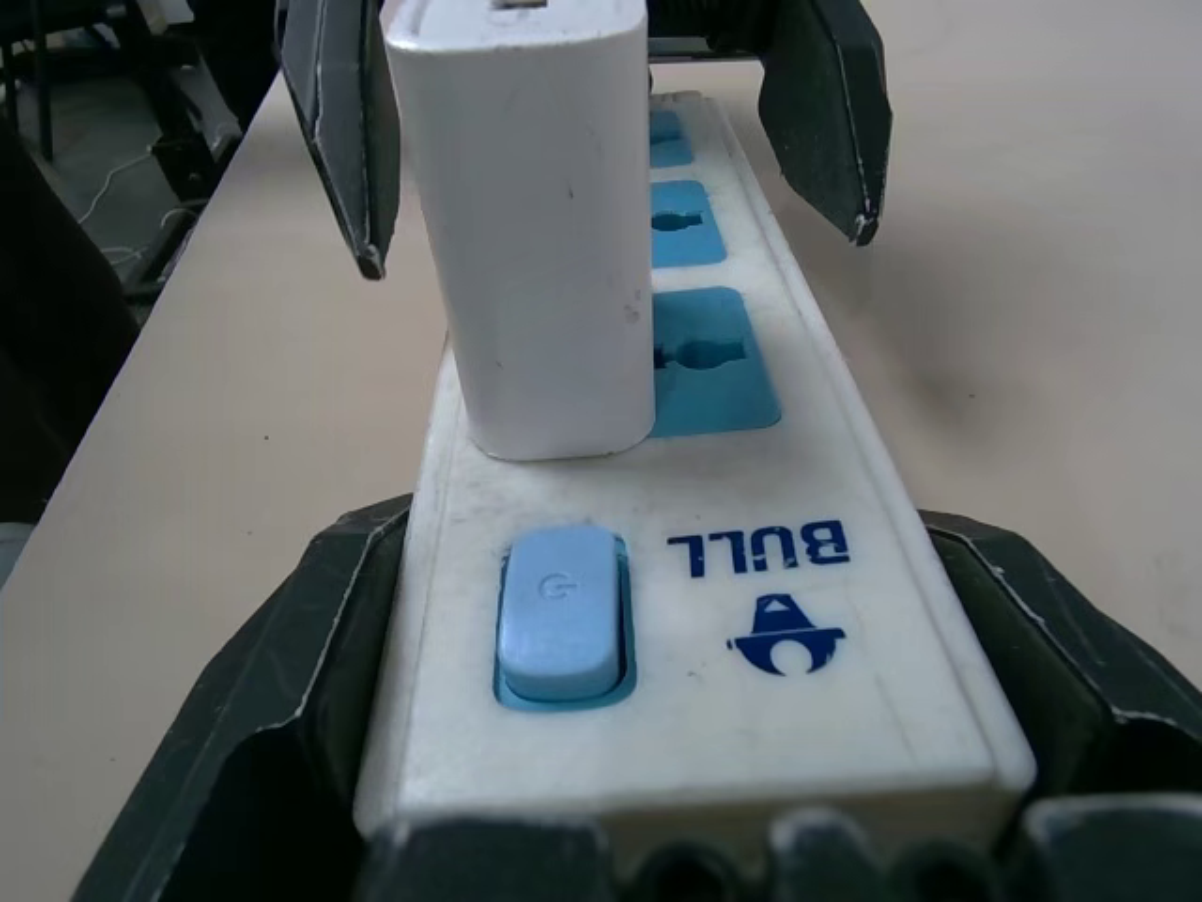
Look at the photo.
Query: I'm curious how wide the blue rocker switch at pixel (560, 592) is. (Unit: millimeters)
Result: 11 mm.
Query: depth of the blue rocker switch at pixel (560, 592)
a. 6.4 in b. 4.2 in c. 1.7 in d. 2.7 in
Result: d. 2.7 in
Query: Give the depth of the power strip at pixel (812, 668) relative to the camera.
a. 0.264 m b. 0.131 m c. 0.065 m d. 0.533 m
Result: c. 0.065 m
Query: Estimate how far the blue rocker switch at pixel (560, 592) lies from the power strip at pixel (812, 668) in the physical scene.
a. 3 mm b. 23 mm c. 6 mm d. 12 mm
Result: b. 23 mm
